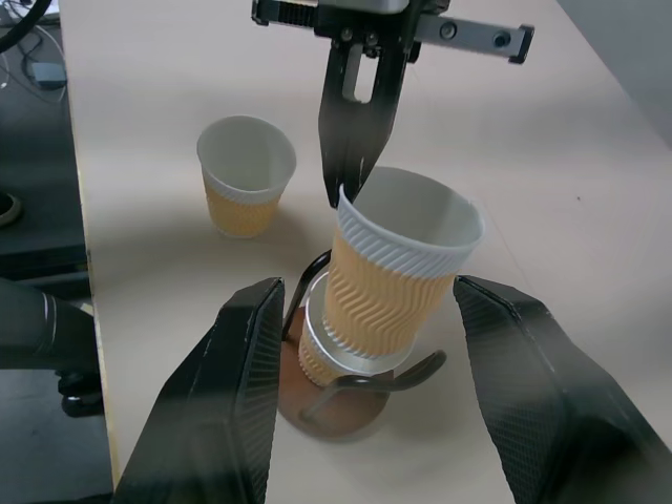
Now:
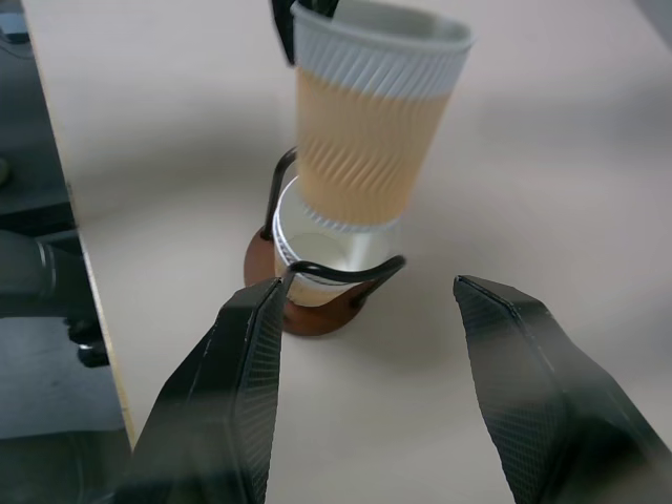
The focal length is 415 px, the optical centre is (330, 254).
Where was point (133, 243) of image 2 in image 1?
[144, 312]
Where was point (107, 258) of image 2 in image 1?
[116, 327]
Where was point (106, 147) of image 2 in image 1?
[127, 213]
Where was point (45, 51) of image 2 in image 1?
[81, 117]
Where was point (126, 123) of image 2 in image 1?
[149, 190]
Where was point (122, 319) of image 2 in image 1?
[124, 393]
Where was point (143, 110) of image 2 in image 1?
[167, 178]
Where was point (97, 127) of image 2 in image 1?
[120, 192]
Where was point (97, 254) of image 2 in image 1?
[106, 322]
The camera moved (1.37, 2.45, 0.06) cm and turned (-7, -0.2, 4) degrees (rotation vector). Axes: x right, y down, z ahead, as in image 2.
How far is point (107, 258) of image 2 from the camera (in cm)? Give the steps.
In image 1: (116, 327)
Lens distortion: small
With the camera's turn undone = (116, 327) rotated by (7, 0.2, -4) degrees = (125, 290)
Shift in y = 290 − 258 = 32 px
Pixels from centre = 290 − 254 = 36 px
Depth = (focal length × move down − pixels from centre × move ahead) / shift = (415 × 2.45 − 36 × 0.06) / 32 = (1016.75 − 2.16) / 32 = 1014.59 / 32 = 31.7 cm
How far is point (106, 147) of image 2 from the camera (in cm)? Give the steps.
In image 1: (127, 213)
Lens distortion: small
With the camera's turn undone = (127, 213) rotated by (7, 0.2, -4) degrees = (121, 176)
Shift in y = 176 − 147 = 29 px
Pixels from centre = 176 − 254 = -78 px
Depth = (focal length × move down − pixels from centre × move ahead) / shift = (415 × 2.45 − (-78) × 0.06) / 29 = (1016.75 − (-4.68)) / 29 = 1021.43 / 29 = 35.2 cm
